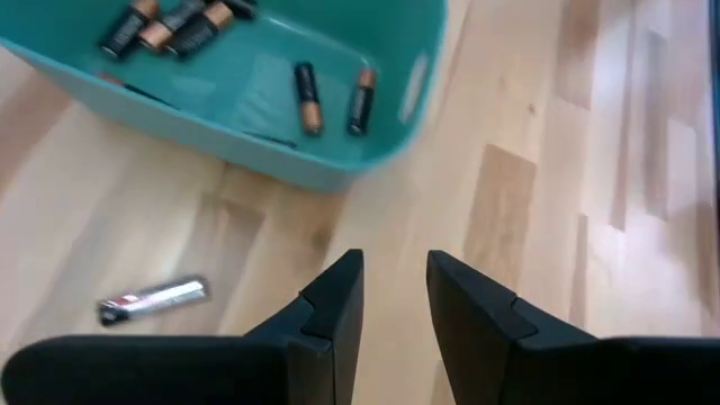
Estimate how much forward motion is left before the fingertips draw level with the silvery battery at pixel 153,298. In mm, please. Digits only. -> 64
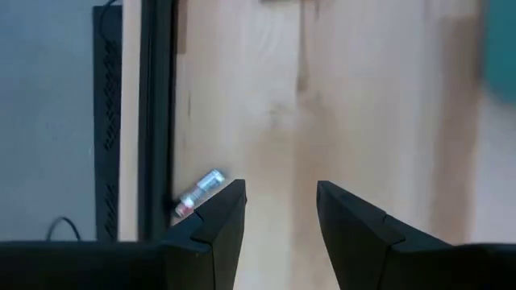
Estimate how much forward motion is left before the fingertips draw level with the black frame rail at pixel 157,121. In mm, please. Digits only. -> 97
